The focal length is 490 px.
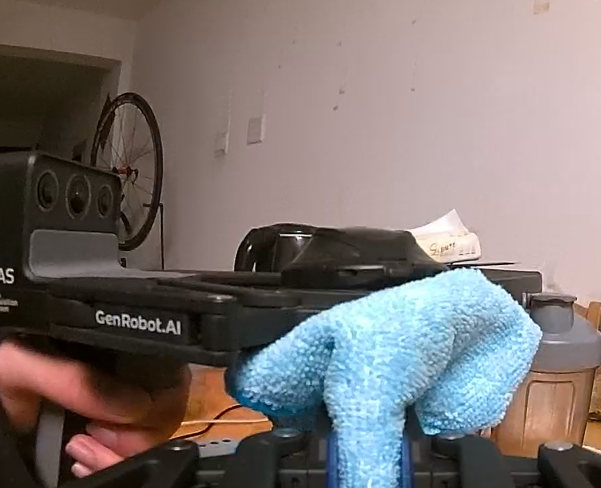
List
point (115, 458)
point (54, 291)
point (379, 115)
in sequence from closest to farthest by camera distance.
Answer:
point (54, 291) → point (115, 458) → point (379, 115)

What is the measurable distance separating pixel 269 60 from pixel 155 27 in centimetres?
119.9

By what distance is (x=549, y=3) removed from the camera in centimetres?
92.4

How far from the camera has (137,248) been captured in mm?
2157

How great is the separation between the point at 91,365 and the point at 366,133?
3.981 feet

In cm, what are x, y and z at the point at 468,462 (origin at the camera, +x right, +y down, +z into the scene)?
(3.0, 3.9, 8.0)

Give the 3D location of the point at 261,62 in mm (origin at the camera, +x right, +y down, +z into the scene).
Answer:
(-152, -653, 1703)

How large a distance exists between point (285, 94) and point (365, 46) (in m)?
0.354

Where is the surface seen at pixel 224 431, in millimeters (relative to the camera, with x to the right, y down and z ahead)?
(-99, 230, 584)

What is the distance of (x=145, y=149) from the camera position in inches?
87.60

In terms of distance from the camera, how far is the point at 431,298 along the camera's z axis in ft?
0.387

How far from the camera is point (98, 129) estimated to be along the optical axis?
97.51 inches

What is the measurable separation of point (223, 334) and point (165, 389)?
0.091 m

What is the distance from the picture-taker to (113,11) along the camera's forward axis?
2.539m

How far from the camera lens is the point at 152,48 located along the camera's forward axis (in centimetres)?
248.3

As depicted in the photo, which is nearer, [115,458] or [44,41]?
[115,458]

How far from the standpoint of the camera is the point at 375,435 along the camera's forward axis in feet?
0.321

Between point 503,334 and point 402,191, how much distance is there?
1137mm

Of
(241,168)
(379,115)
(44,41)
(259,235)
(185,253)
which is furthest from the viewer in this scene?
(44,41)

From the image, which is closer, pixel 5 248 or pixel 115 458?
pixel 5 248

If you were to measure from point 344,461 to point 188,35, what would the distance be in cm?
236.3

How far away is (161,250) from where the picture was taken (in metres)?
2.160

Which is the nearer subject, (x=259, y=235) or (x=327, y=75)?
(x=259, y=235)
